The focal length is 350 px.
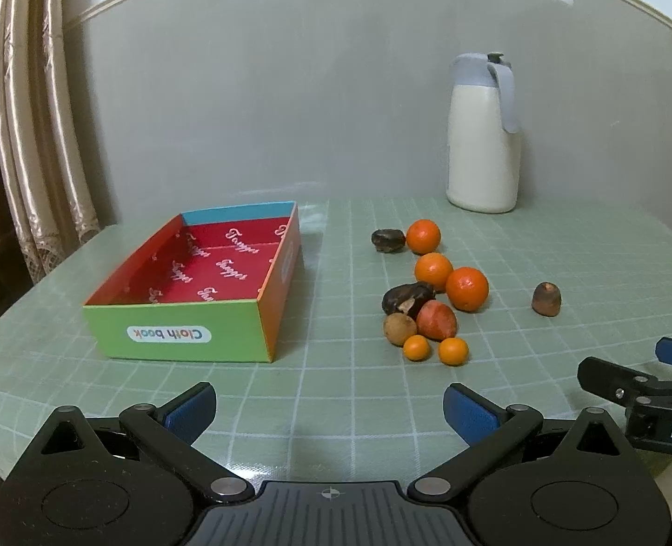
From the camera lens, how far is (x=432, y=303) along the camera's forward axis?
263 mm

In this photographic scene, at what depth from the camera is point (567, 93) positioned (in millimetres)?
517

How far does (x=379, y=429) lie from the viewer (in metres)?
0.194

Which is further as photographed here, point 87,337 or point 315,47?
point 315,47

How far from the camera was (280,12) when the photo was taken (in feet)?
1.642

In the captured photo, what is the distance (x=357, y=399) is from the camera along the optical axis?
0.218 m

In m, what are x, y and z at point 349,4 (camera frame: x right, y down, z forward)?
(0.026, -0.487, 0.490)

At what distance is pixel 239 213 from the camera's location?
0.438 meters

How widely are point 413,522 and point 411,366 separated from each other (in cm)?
20.2

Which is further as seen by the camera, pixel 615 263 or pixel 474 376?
pixel 615 263

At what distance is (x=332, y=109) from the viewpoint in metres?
0.586

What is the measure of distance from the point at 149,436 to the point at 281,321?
236 mm

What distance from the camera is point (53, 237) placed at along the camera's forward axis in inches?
22.55

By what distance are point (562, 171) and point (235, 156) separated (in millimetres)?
665

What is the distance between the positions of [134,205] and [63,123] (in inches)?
10.64

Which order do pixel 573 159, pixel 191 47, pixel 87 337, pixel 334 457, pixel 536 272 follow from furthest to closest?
1. pixel 573 159
2. pixel 191 47
3. pixel 536 272
4. pixel 87 337
5. pixel 334 457

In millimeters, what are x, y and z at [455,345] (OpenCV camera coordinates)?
(86, 50, 235)

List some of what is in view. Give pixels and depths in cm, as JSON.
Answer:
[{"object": "green grid-patterned table", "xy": [331, 390], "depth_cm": 22.7}]
